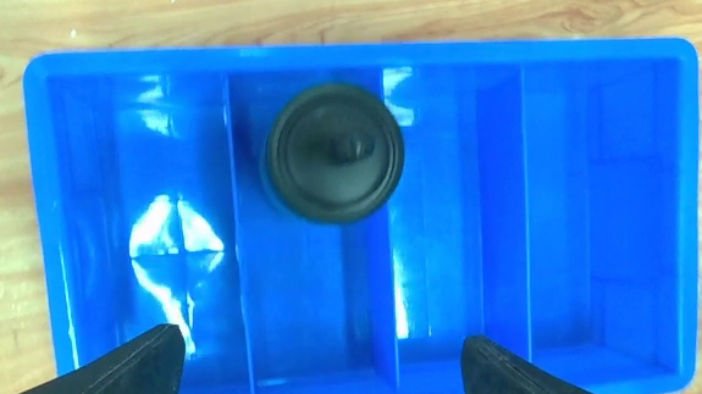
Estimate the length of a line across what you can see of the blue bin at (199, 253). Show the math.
Real size ≈ 34.7 cm
Edges: (44, 257), (695, 235)
Apparent size = √((695 - 44)² + (257 - 235)²) = 651 px
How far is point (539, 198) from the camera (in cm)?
36.7
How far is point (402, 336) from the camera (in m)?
0.36
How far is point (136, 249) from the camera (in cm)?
33.1
